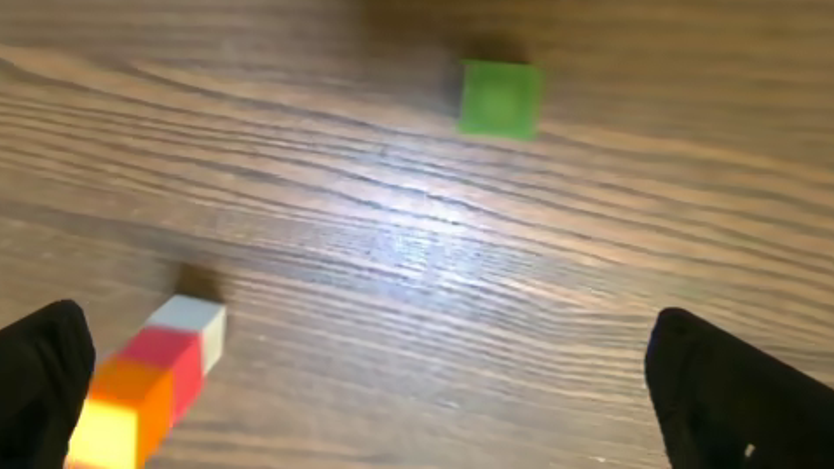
From the camera, which is not to the left of the other, the orange cube at x=121, y=428 or the green cube at x=501, y=96?
Answer:
The green cube.
After a horizontal flip of the picture, which one should I tell a viewer is the leftmost, the orange cube at x=121, y=428 or the green cube at x=501, y=96?
Answer:
The green cube.
